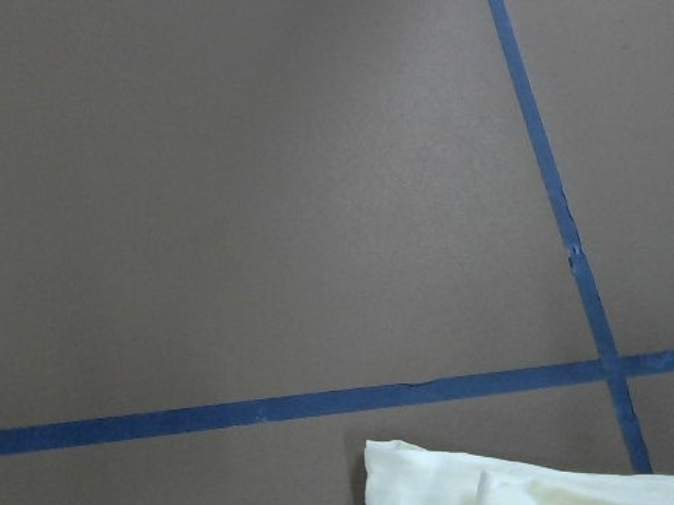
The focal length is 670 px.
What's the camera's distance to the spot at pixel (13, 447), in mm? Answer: 266 mm.
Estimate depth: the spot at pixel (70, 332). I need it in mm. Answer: 286 mm.
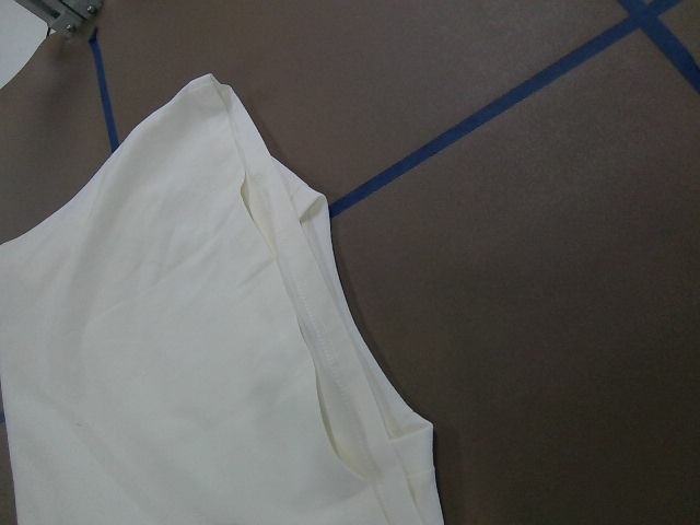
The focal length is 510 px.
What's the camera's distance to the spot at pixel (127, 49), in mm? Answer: 515 mm.
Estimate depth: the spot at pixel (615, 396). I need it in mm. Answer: 247 mm.
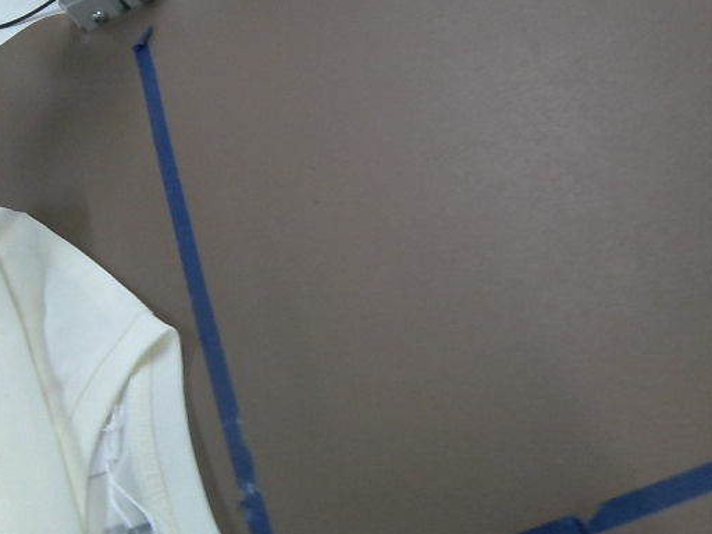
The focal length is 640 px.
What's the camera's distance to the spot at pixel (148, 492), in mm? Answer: 300 mm.
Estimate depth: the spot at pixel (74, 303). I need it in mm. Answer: 352 mm.
